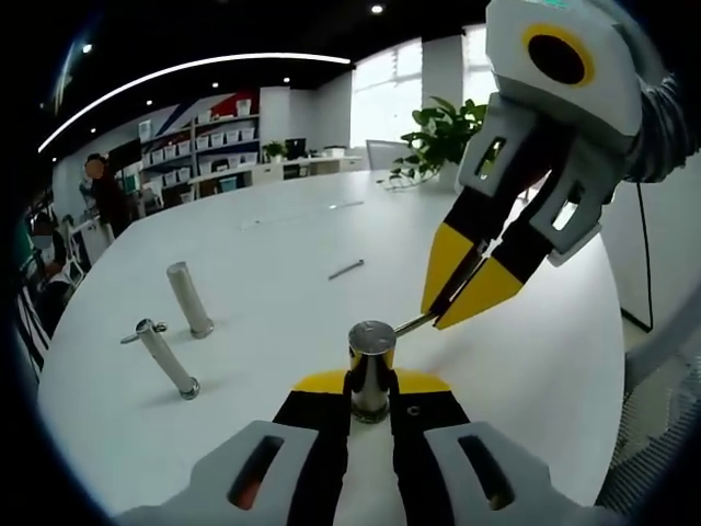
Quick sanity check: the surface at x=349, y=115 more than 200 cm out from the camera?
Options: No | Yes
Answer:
Yes
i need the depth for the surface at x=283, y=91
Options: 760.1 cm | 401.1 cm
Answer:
401.1 cm
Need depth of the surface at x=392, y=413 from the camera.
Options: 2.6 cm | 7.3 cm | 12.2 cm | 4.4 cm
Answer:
7.3 cm
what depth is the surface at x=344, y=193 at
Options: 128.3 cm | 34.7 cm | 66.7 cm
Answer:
66.7 cm
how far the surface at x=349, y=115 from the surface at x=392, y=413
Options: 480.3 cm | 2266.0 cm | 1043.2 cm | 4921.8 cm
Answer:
480.3 cm
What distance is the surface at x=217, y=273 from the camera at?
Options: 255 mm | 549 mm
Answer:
255 mm
